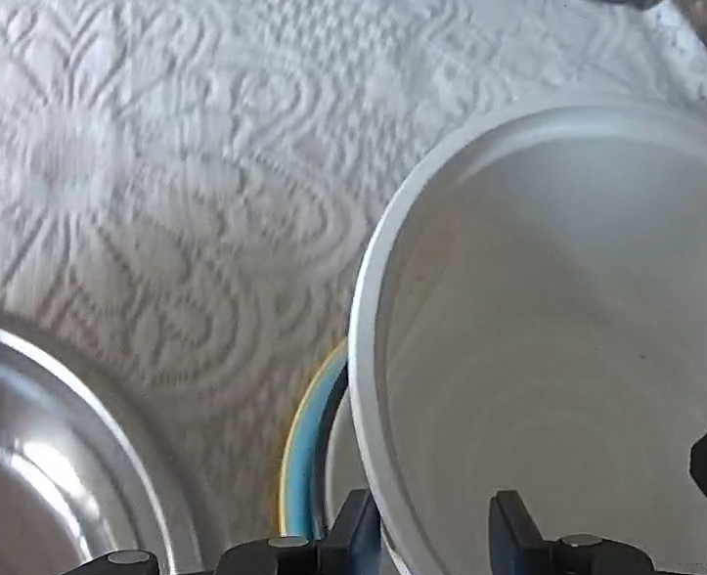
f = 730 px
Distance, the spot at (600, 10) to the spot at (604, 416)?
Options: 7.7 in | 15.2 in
15.2 in
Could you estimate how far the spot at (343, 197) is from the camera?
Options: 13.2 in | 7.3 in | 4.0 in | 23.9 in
13.2 in
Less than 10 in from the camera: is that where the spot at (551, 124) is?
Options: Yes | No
Yes
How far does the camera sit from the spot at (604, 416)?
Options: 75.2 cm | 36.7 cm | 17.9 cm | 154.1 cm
17.9 cm
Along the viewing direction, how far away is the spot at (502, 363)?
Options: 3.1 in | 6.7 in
6.7 in
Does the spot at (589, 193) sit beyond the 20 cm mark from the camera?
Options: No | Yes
No
